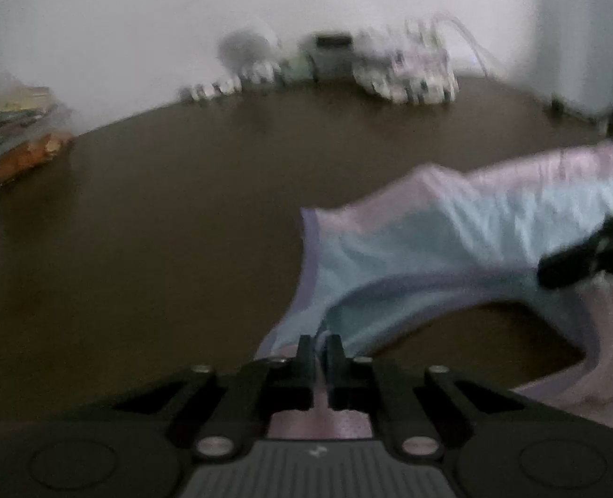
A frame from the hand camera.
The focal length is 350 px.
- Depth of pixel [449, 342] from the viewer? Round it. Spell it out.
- twenty centimetres
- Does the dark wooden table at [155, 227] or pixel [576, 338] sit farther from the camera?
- the dark wooden table at [155, 227]
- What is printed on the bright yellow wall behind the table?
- The wall behind the table is a pale whitish grey, not bright yellow, and no print can be seen on it.
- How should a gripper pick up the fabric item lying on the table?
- Pinch an edge and lift gently.
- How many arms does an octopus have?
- Eight arms.
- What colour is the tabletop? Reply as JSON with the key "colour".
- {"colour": "dark brown"}
